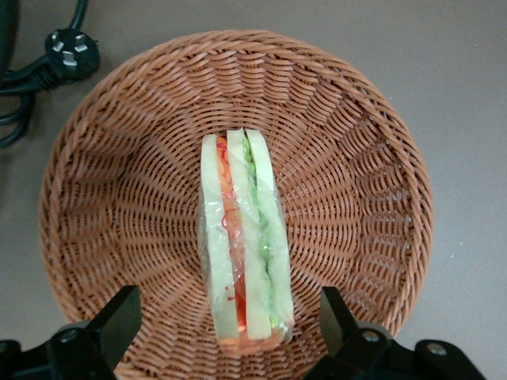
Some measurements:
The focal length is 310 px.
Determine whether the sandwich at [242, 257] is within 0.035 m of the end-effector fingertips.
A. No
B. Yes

B

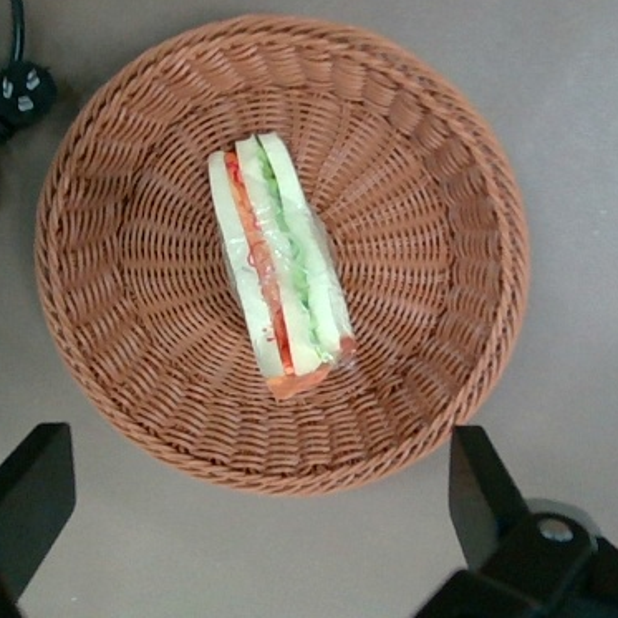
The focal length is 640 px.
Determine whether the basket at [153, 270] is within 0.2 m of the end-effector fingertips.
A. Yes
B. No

B

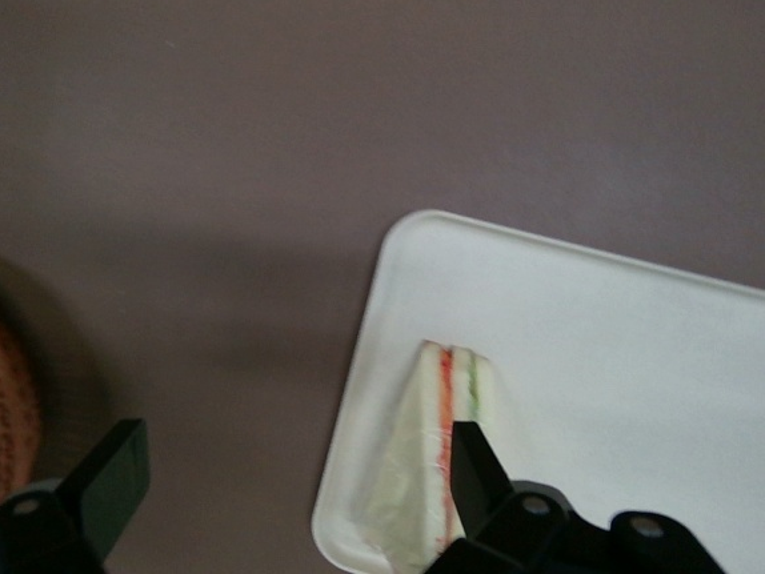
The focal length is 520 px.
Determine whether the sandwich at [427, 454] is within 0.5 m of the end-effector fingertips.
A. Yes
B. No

A

